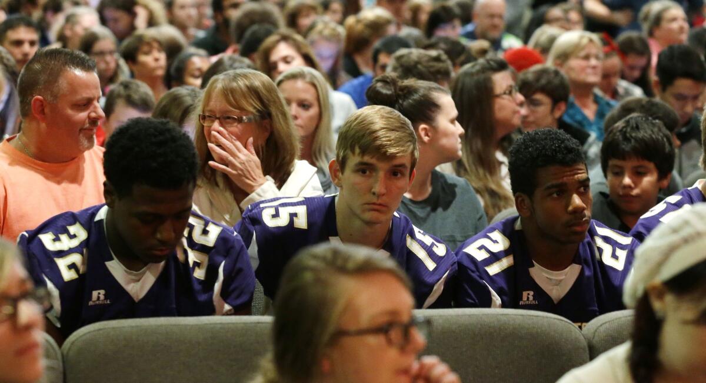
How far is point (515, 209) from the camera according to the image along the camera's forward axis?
23.7ft

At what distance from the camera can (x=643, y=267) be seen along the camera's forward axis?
3.70m

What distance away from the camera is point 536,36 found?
53.0 feet

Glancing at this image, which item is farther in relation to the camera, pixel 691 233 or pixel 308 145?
pixel 308 145

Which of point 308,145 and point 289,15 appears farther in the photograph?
point 289,15

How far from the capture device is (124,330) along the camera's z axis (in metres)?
4.80

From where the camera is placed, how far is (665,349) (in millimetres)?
3709

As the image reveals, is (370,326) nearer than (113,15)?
Yes

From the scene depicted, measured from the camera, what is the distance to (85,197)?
6.72m

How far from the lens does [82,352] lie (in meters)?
4.72

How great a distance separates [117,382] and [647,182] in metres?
3.61

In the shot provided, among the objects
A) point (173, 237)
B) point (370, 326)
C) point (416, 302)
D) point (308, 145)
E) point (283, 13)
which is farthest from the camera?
point (283, 13)

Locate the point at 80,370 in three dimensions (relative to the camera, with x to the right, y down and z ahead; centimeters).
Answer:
(-69, 45, 473)

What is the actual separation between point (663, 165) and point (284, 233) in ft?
7.89

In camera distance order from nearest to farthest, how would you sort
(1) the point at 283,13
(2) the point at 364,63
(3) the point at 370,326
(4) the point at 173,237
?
(3) the point at 370,326
(4) the point at 173,237
(2) the point at 364,63
(1) the point at 283,13

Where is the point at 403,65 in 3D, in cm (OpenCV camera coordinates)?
(28, -69, 1020)

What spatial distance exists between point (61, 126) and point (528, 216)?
1.73m

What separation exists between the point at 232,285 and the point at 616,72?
9.11 metres

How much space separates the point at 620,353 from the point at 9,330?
1323 millimetres

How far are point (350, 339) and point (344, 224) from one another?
2.68 metres

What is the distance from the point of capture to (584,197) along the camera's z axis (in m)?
6.20

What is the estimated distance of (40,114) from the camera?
22.2 ft

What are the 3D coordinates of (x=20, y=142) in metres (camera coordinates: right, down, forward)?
(-1.21, -0.18, 6.78)
